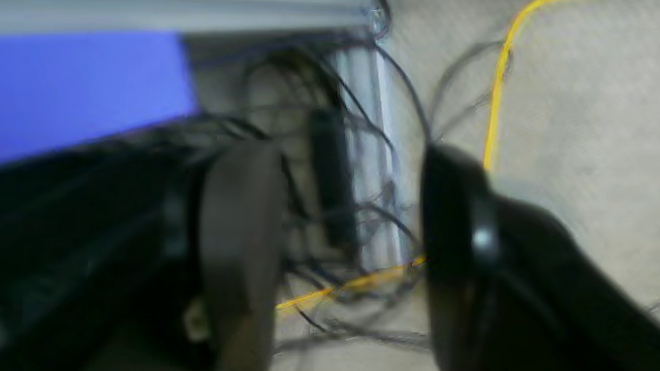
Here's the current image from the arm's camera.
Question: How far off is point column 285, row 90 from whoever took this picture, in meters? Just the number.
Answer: 0.844

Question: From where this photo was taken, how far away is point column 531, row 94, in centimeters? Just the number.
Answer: 75.8

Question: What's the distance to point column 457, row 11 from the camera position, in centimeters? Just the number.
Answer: 75.9

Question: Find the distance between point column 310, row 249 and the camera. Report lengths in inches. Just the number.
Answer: 34.6

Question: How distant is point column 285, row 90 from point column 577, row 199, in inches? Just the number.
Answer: 17.9

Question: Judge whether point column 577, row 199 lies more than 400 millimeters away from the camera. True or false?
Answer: true

